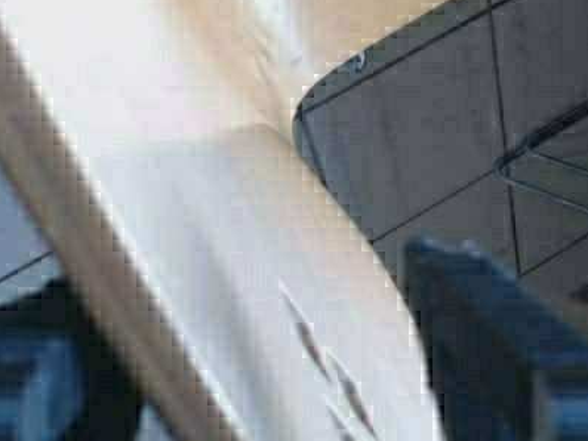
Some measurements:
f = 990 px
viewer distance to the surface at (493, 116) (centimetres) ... 156
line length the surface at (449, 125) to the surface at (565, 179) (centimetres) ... 33
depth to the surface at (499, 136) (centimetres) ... 160
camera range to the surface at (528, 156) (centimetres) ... 166
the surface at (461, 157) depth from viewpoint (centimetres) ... 159
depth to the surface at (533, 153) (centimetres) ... 165
